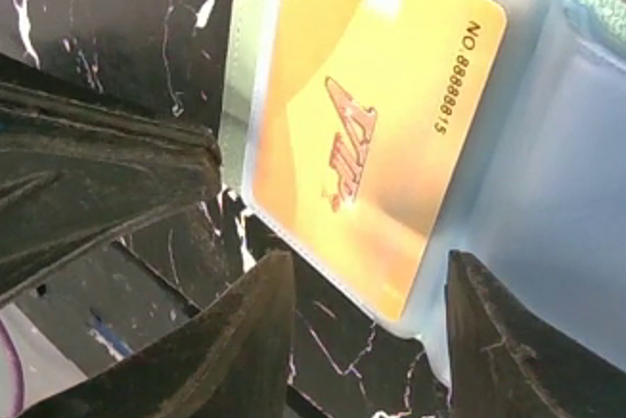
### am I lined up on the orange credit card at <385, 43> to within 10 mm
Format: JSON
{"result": false}

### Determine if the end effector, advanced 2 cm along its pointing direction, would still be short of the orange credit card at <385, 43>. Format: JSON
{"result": true}

